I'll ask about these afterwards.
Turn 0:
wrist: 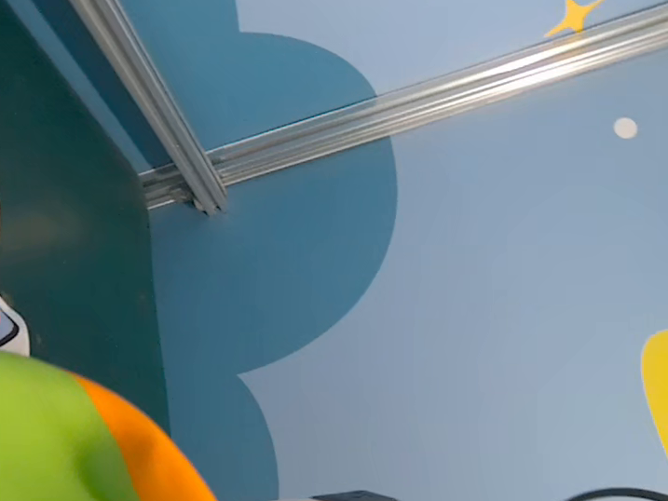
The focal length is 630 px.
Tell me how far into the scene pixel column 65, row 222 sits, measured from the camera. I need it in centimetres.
about 52.6 centimetres
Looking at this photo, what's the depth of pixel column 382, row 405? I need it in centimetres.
about 67.4 centimetres
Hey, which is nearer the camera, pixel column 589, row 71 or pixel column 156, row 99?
pixel column 156, row 99
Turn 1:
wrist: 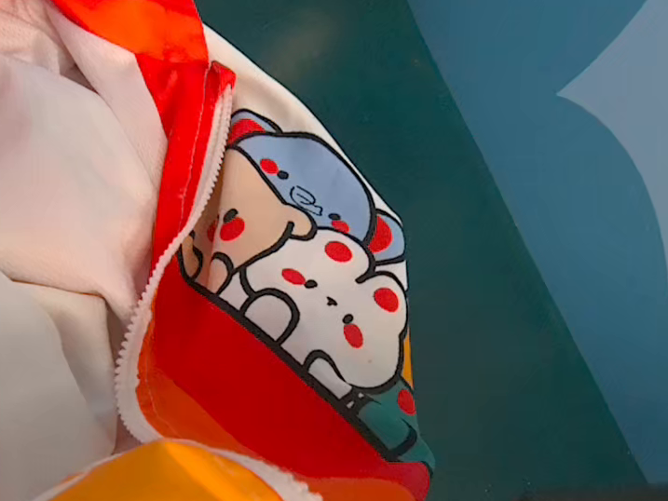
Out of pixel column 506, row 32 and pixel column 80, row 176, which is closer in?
pixel column 80, row 176
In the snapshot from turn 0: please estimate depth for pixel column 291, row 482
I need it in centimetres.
about 65.7 centimetres
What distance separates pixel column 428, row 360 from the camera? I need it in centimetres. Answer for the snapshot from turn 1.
about 41.8 centimetres
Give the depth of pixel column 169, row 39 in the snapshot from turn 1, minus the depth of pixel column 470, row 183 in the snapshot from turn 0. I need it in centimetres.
-44.6 centimetres
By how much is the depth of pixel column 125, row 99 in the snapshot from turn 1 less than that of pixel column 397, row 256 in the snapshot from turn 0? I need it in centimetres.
45.1 centimetres
